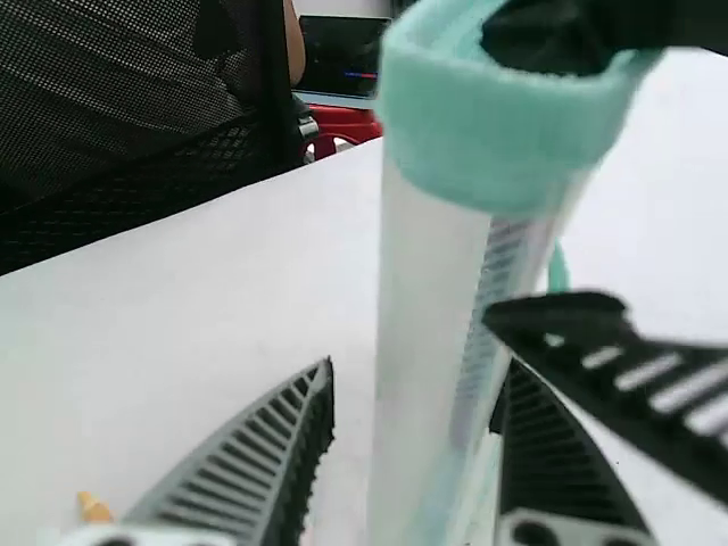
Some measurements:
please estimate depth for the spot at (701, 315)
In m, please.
0.311m
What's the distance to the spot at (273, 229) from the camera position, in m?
0.418m
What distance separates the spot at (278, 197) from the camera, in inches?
17.8in
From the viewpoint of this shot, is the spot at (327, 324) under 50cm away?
yes
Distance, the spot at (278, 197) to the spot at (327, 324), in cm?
16.5cm
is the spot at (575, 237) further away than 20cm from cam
yes
